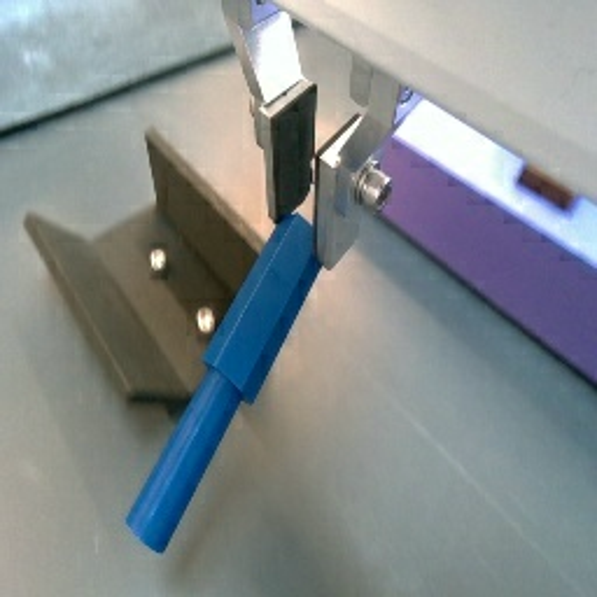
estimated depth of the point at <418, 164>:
0.241 metres
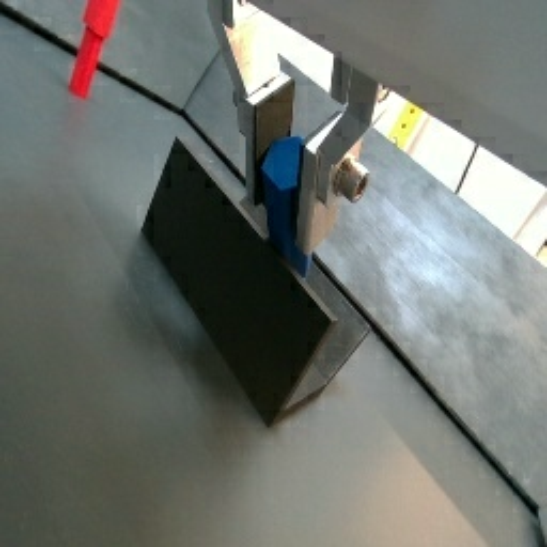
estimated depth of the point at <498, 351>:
0.337 metres
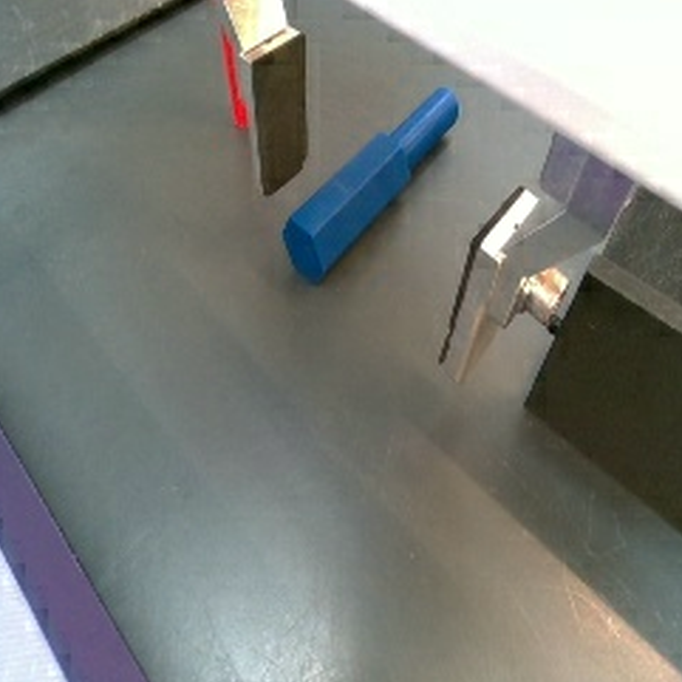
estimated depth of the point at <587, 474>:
0.138 metres
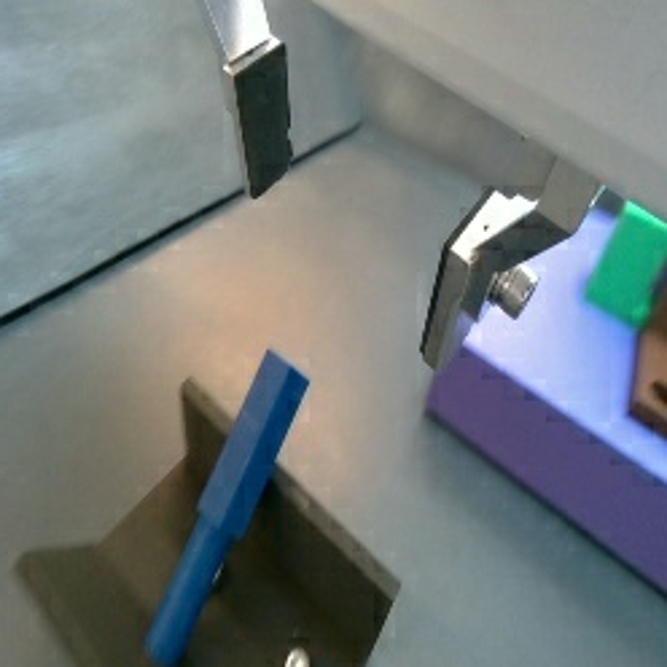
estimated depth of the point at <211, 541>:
0.161 metres
